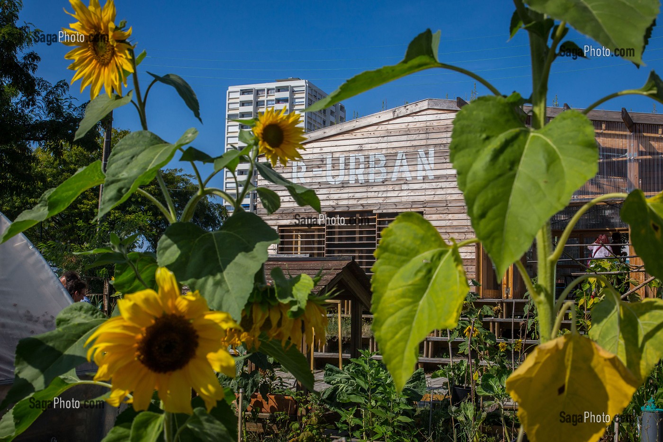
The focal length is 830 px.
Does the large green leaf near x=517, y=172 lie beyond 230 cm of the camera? No.
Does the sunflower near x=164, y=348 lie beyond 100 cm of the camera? Yes.
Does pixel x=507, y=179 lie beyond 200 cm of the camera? No.
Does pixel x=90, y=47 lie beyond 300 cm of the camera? No.
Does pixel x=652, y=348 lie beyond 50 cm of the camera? Yes.
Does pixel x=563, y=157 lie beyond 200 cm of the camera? No.
